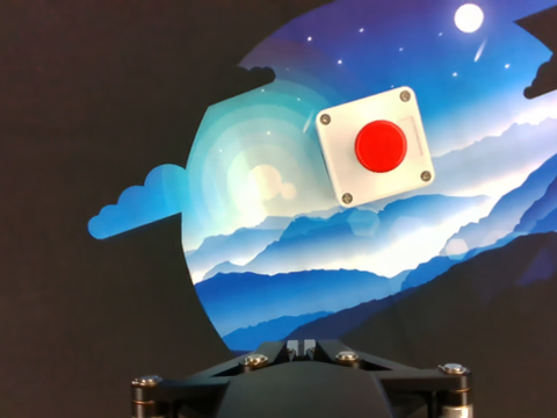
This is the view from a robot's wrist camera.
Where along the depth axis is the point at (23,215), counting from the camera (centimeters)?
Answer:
The camera is 44.5 centimeters from the point at (23,215).
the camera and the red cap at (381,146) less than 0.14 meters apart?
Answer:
no
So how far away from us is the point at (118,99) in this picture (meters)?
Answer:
0.434 meters from the camera.
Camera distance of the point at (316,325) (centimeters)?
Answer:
43.9 centimeters from the camera.
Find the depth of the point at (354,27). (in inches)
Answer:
About 16.5 inches.
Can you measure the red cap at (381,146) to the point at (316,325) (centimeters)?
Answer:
roughly 17.6 centimeters
